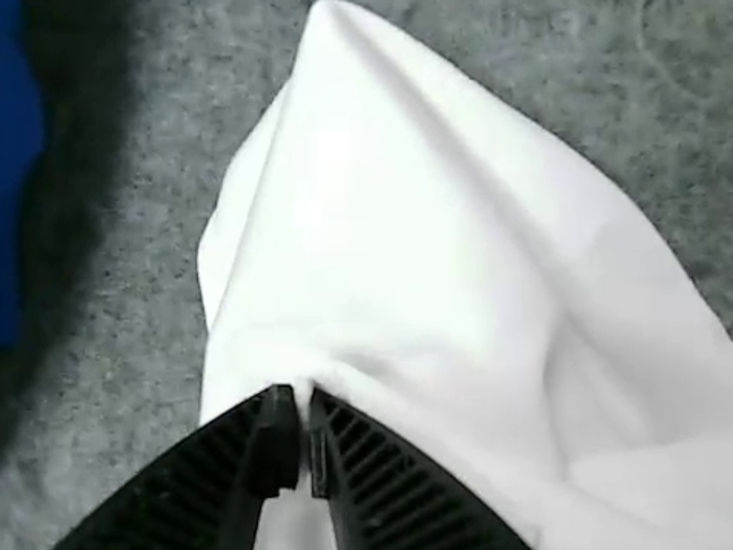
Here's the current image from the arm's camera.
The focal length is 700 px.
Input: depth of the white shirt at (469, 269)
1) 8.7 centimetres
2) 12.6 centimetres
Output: 2
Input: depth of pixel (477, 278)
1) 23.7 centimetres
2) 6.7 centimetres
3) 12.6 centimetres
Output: 3
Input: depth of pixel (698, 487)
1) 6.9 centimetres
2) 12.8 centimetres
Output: 2
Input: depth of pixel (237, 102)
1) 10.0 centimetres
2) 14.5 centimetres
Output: 2
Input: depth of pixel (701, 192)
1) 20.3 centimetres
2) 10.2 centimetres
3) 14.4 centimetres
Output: 3
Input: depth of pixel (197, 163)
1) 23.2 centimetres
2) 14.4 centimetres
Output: 2
